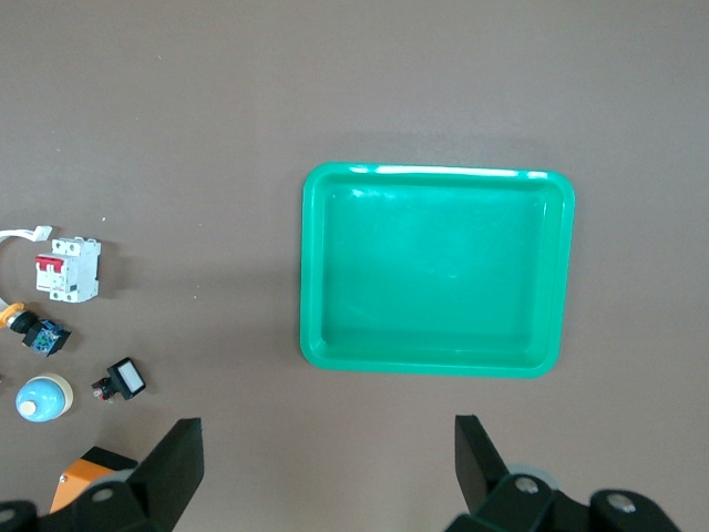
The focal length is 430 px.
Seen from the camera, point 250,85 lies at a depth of 21 inches.
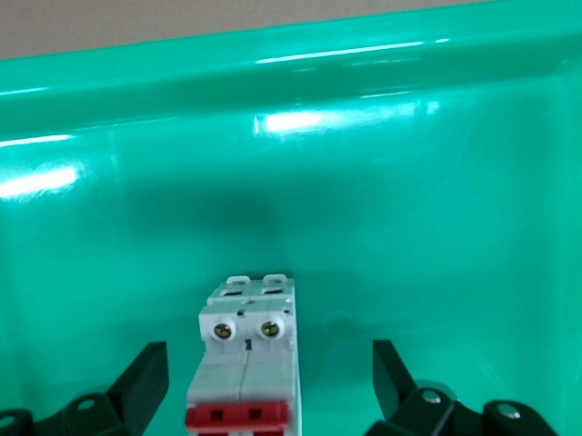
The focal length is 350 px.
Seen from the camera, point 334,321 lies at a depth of 7 inches.
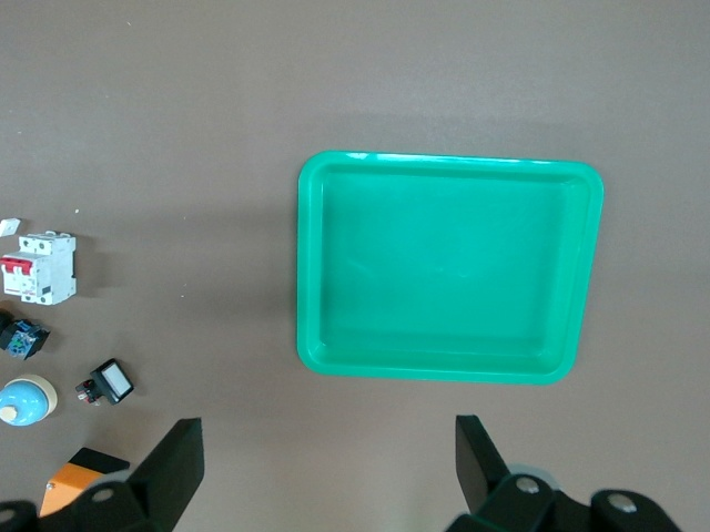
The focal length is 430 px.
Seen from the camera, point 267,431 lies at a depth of 23 inches.
